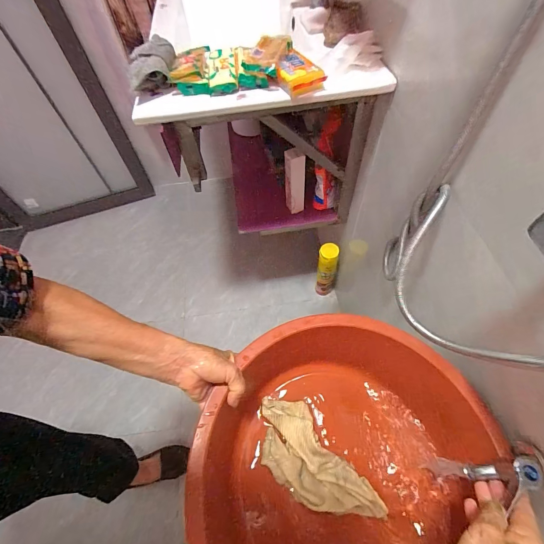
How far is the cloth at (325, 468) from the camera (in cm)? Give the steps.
Opposite edges: (268, 397), (364, 516)
Actual size ≈ 22.3 cm
Size in the image = √((364 − 268)² + (516 − 397)²) = 153 px
Focal length ≈ 300 px
Distance from the camera = focal length × actual size / size in the image = 300 × 22.3 / 153 = 43.7 cm
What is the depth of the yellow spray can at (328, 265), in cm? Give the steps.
Opposite edges: (330, 242), (324, 295)
Actual size ≈ 19.5 cm
Size in the image = √((330 − 324)² + (295 − 242)²) = 53 px
Distance from the camera = focal length × actual size / size in the image = 300 × 19.5 / 53 = 110.4 cm
